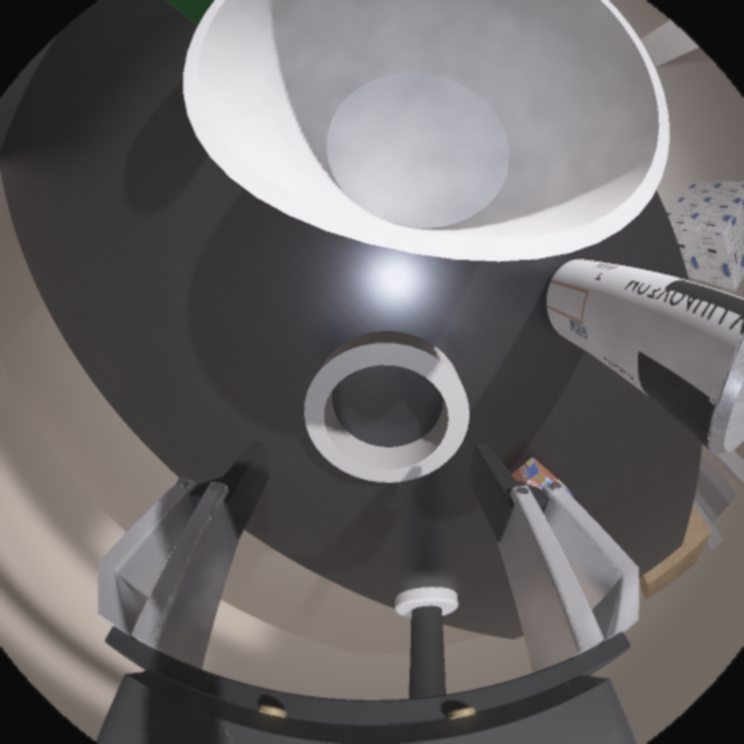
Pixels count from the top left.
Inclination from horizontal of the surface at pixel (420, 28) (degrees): 83 deg
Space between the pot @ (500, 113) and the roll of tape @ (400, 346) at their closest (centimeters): 5.4cm
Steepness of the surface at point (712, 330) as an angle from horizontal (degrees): 90 deg
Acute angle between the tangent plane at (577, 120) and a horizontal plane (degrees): 85 deg
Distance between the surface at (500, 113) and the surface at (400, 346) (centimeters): 15.3cm
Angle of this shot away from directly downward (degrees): 24 deg
